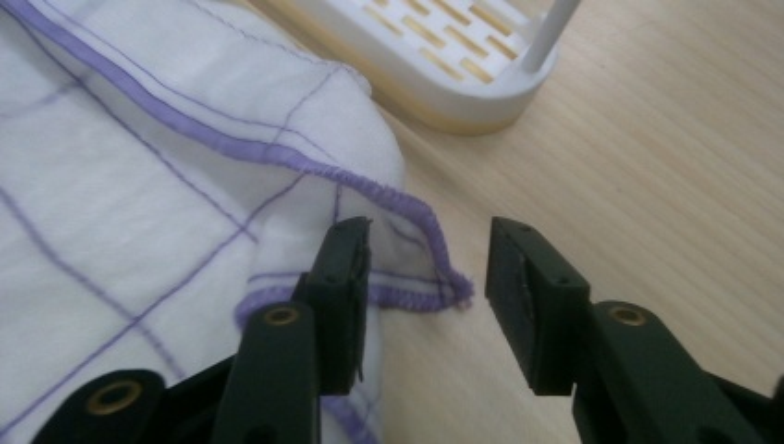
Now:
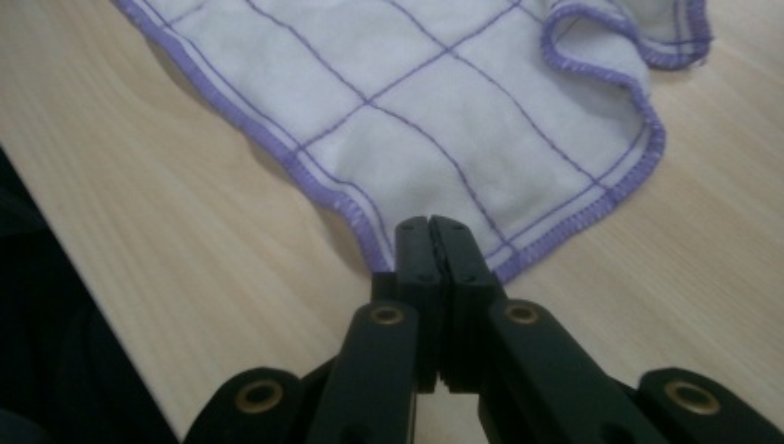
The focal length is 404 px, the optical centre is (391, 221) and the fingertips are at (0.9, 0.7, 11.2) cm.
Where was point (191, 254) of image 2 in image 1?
out of view
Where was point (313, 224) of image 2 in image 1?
out of view
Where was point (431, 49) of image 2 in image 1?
[113, 322]
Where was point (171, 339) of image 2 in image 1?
out of view
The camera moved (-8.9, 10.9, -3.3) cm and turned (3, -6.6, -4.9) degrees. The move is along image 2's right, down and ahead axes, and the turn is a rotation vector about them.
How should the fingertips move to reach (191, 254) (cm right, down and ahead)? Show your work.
In image 1: out of view, so can't triangulate
Depth by eye ≈ 13.7 cm
Right of the camera = (x - centre x) × depth / focal length = (191 - 391) × 13.7 / 404 = -6.8 cm
Down from the camera = (y - centre y) × depth / focal length = (254 - 221) × 13.7 / 404 = 1.1 cm
From the fingertips = (right, down, depth) - fingertips = (-6.8, 1.1, 13.7) - (0.9, 0.7, 11.2) = (-7.7, 0.4, 2.5) cm
Is that point where the fingertips would close? no
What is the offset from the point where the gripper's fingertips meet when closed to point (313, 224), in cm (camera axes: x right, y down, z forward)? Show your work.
In image 1: out of view, so can't triangulate
Depth by eye ≈ 14.2 cm
Right of the camera = (x - centre x) × depth / focal length = (313 - 391) × 14.2 / 404 = -2.7 cm
Down from the camera = (y - centre y) × depth / focal length = (224 - 221) × 14.2 / 404 = 0.1 cm
From the fingertips = (right, down, depth) - fingertips = (-2.7, 0.1, 14.2) - (0.9, 0.7, 11.2) = (-3.6, -0.6, 3.0) cm
Is that point where the fingertips would close? no
